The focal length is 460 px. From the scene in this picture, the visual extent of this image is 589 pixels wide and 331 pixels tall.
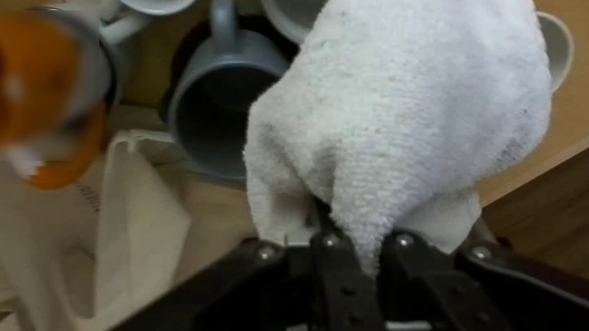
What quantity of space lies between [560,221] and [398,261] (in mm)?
1693

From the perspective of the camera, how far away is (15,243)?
468 mm

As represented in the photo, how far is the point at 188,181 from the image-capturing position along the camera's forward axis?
0.469 metres

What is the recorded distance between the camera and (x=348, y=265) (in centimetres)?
11.5

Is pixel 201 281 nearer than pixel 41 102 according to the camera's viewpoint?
Yes

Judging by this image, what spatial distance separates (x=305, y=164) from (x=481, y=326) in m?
0.064

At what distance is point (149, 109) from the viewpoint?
0.431 m

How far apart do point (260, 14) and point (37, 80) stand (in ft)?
0.486

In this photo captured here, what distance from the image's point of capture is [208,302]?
98mm

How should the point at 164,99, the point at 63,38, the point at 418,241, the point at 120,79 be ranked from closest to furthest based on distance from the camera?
the point at 418,241
the point at 63,38
the point at 120,79
the point at 164,99

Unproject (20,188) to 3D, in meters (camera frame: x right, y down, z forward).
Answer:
(-0.272, 0.023, 0.438)

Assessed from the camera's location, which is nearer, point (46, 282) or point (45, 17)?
point (45, 17)

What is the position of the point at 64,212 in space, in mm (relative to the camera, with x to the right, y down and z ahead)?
(-242, 50, 466)

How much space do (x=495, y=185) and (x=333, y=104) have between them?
0.433m

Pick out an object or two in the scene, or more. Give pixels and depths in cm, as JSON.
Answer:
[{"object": "towel", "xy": [403, 80], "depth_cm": 13.2}]

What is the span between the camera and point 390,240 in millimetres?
131

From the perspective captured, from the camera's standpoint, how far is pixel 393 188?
0.425 ft

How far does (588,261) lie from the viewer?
1.684 m
